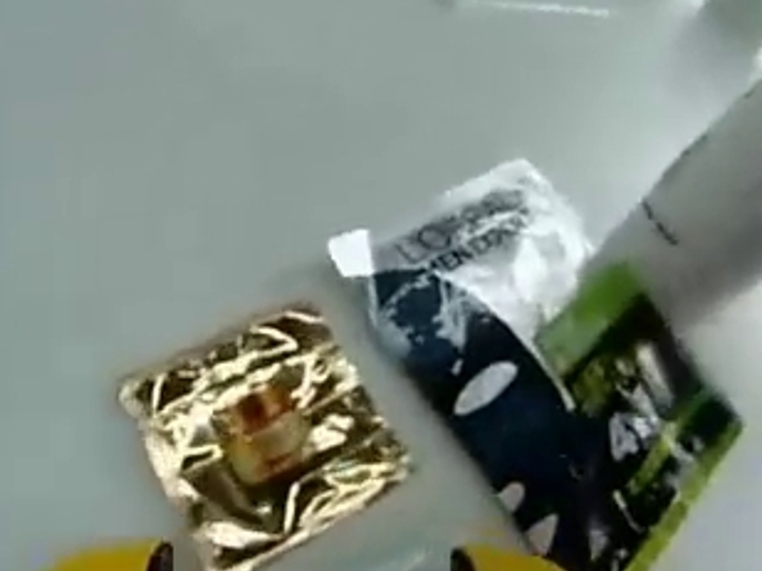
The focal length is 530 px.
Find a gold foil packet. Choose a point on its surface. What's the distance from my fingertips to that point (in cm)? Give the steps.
Where the fingertips would meet: at (306, 513), depth ≈ 12.4 cm
Gold foil packet: at (268, 438), depth ≈ 13.9 cm
Ahead = object depth − fingertip depth = 13.9 − 12.4 = 1.5 cm
Right of the fingertips ≈ -1.0 cm
Down from the fingertips ≈ -1.6 cm
Straight-line distance = √(ahead² + right² + down²) = √(1.5² + (-1.0)² + (-1.6)²) = 2.4 cm
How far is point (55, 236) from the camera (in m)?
0.156
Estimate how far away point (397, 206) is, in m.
0.187
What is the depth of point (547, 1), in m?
0.329
